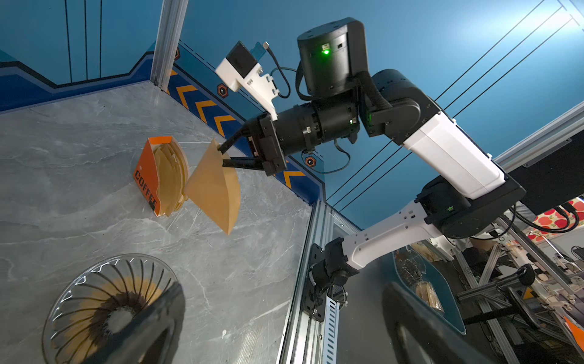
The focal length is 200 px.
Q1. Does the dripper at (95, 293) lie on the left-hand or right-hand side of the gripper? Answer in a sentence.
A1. From the hand's current position, the dripper at (95, 293) is to the left.

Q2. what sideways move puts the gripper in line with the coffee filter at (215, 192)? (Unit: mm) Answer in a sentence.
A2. Taken left-right from the claw, the coffee filter at (215, 192) is located 97mm left.

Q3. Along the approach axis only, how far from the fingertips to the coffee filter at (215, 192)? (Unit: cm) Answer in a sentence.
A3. Along where the gripper points, the separation between its tips and the coffee filter at (215, 192) is 19.6cm.

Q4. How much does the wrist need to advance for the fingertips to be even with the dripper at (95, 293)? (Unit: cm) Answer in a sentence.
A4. To be level with the dripper at (95, 293), the gripper must still advance 9.1cm.

